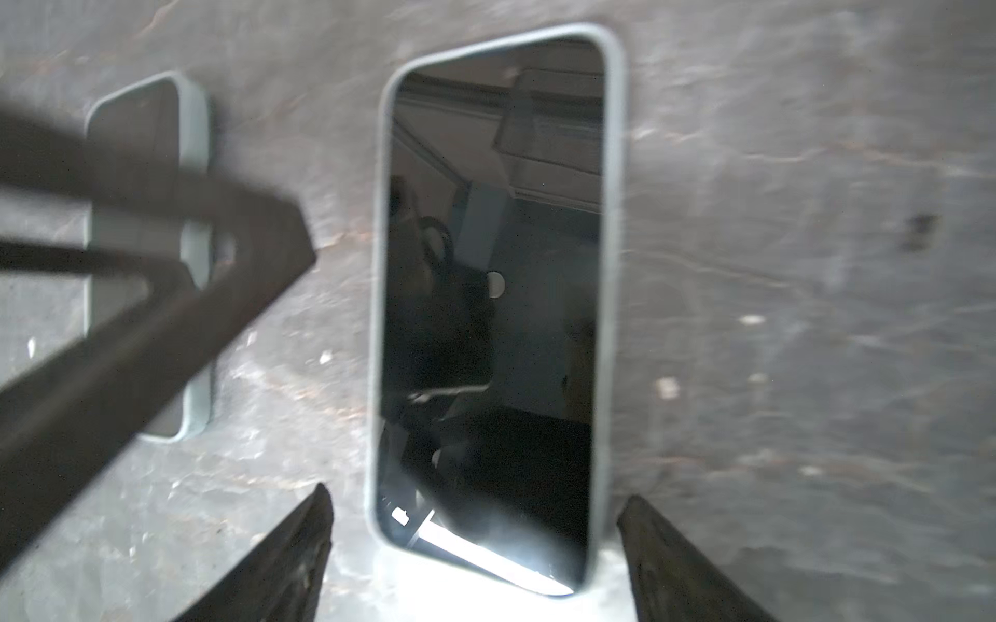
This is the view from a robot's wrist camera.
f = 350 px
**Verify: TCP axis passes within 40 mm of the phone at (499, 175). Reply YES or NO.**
NO

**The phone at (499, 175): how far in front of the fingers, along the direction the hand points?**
0.060 m

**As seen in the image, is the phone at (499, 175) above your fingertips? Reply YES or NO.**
YES

